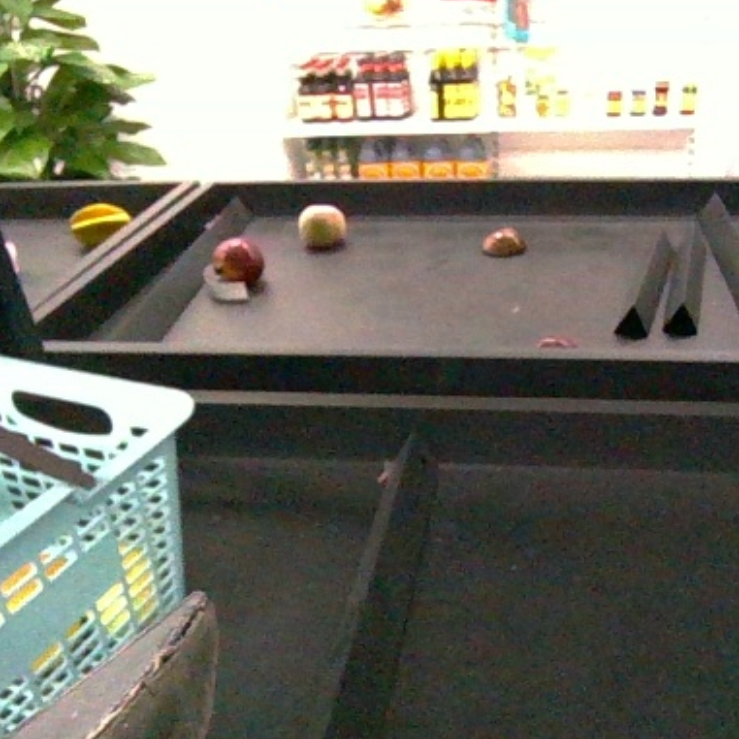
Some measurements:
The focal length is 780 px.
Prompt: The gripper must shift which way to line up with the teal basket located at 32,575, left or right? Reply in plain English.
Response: To line up with the teal basket located at 32,575, the gripper must shift left.

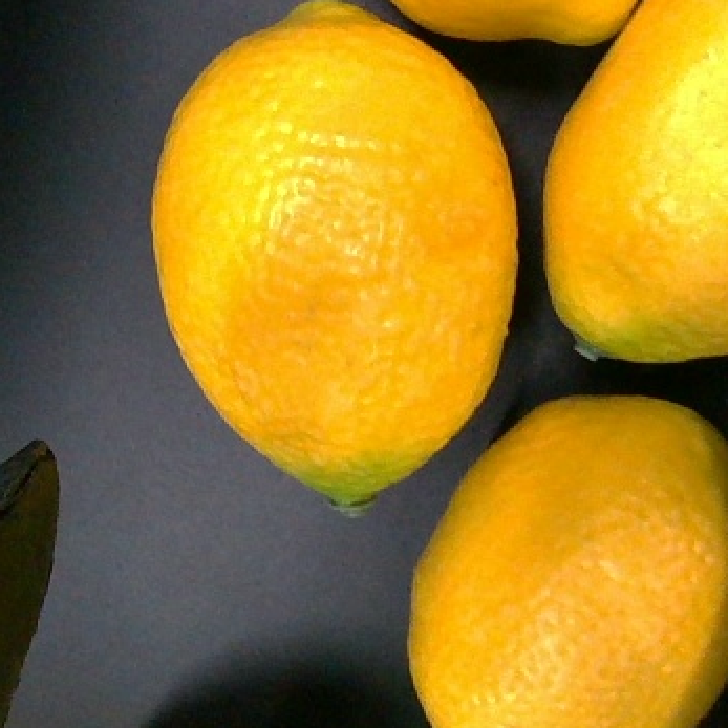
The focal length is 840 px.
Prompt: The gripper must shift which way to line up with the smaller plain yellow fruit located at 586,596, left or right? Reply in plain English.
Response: To line up with the smaller plain yellow fruit located at 586,596, the gripper must shift right.

